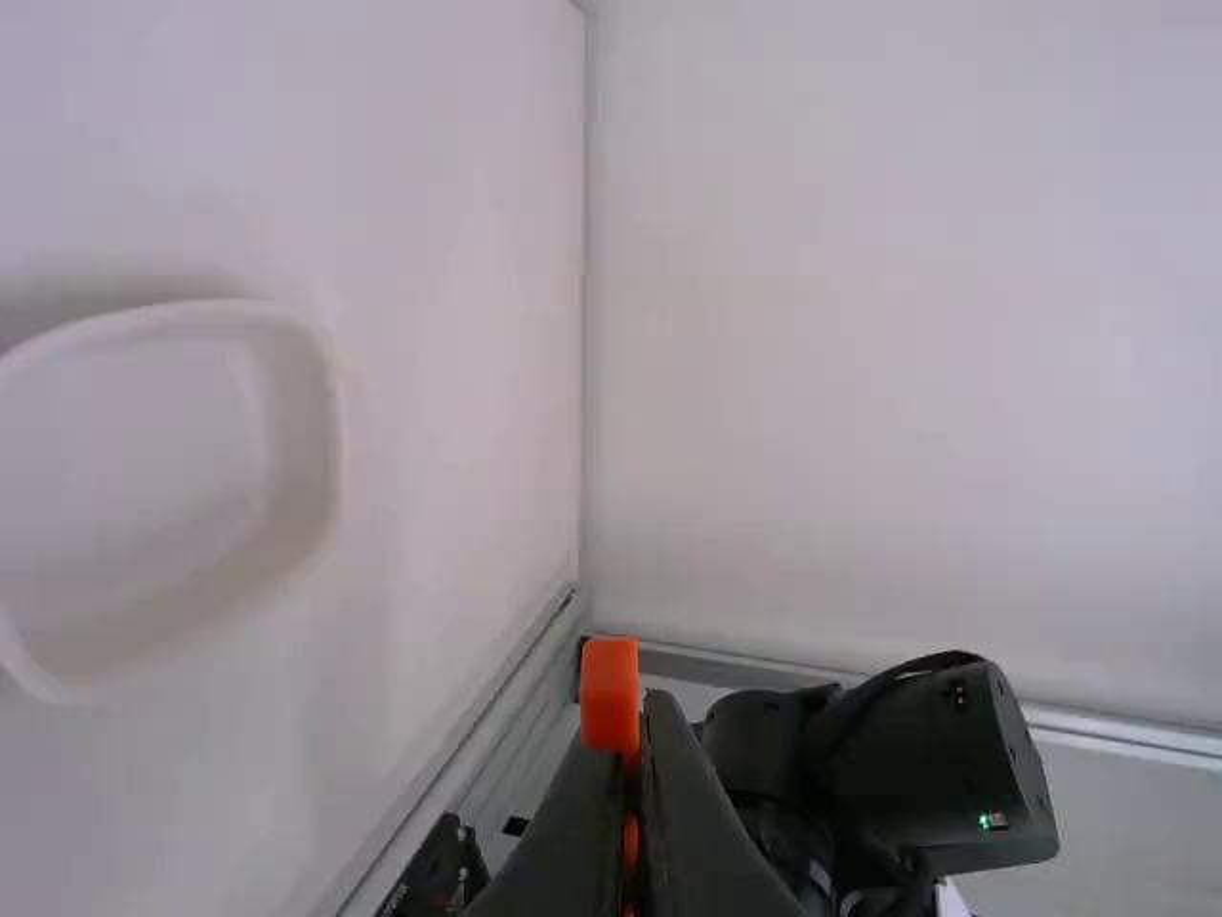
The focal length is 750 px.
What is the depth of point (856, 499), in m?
0.902
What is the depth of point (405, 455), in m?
0.545
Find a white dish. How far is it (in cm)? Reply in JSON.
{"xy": [172, 440], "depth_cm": 34.0}
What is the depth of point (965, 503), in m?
0.873
